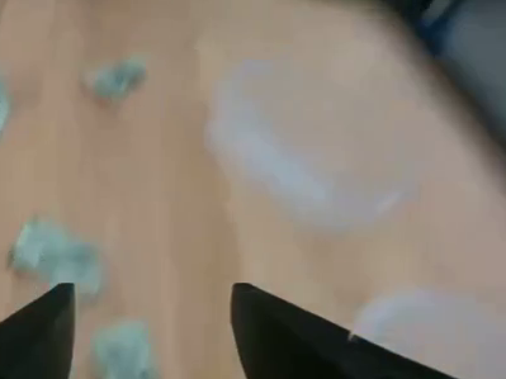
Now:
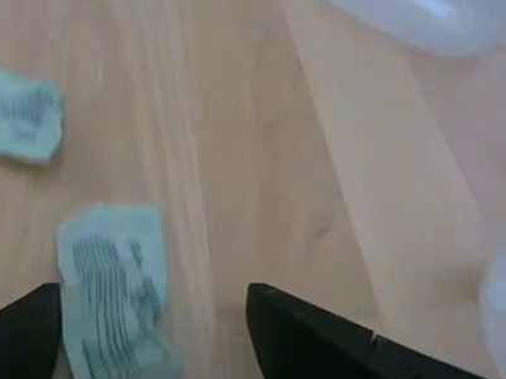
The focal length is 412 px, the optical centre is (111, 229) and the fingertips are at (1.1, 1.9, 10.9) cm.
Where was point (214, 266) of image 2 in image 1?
[182, 358]
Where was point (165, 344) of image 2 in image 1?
out of view
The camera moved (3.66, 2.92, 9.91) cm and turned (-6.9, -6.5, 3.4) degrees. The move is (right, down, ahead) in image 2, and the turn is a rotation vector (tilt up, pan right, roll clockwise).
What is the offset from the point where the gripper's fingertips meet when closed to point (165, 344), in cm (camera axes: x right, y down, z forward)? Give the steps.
Same point in image 1: out of view, so can't triangulate
Depth by eye ≈ 11.0 cm
Right of the camera = (x − centre x) × depth / focal length = (165 − 111) × 11.0 / 412 = 1.4 cm
Down from the camera = (y − centre y) × depth / focal length = (344 − 229) × 11.0 / 412 = 3.1 cm
From the fingertips = (right, down, depth) − fingertips = (1.4, 3.1, 11.0) − (1.1, 1.9, 10.9) = (0.3, 1.2, 0.1) cm
Between the fingers? maybe
